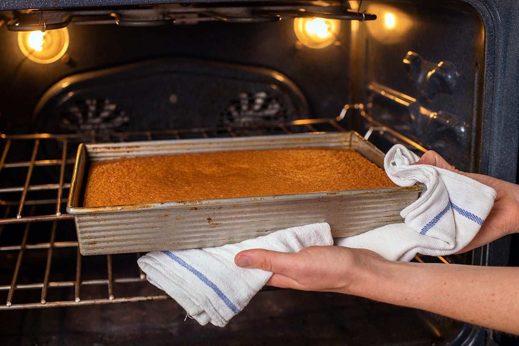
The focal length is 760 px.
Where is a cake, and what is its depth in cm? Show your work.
Position in the image: (228, 176)
Edges: (88, 181), (379, 168)
Apparent size = √((379 - 88)² + (181 - 168)²) = 291 px
Actual size ≈ 30.2 cm
Depth = focal length · actual size / apparent size = 760 · 30.2 / 291 = 78.9 cm
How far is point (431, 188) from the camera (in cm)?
69.9
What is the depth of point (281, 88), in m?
0.983
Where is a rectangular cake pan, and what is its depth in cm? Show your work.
Position in the image: (227, 212)
Edges: (69, 209), (422, 189)
Apparent size = √((422 - 69)² + (209 - 189)²) = 354 px
Actual size ≈ 32.3 cm
Depth = focal length · actual size / apparent size = 760 · 32.3 / 354 = 69.3 cm
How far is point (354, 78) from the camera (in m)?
1.011
